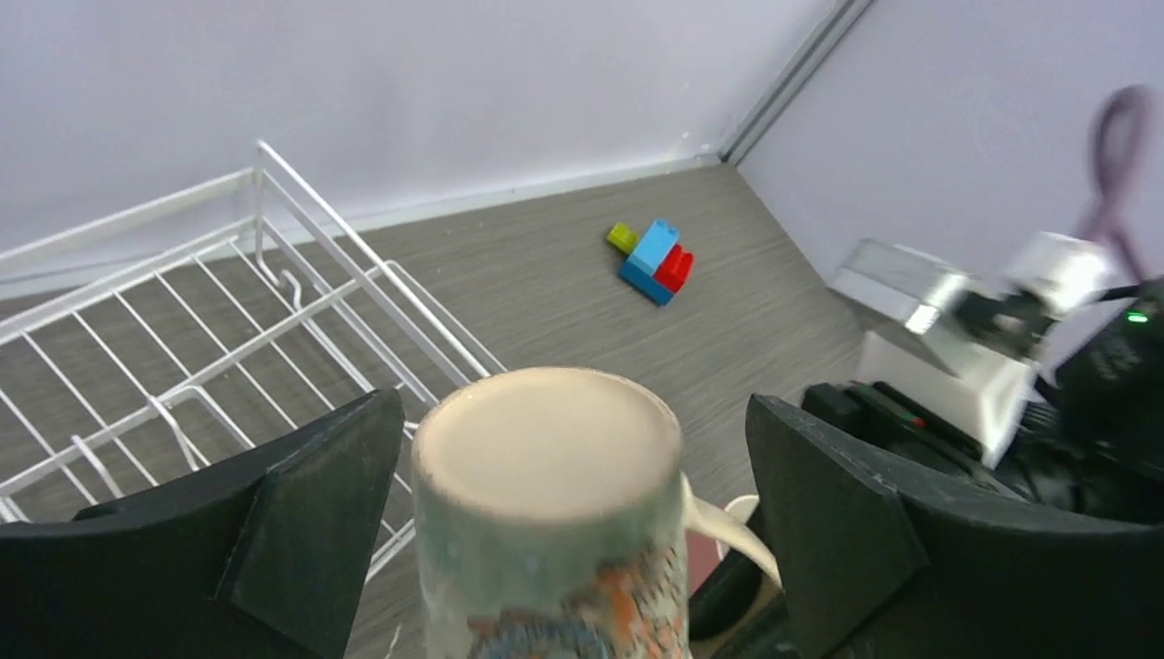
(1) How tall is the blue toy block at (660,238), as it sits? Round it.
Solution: Roughly 5 centimeters.
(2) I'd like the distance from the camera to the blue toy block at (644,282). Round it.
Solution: Roughly 64 centimeters.
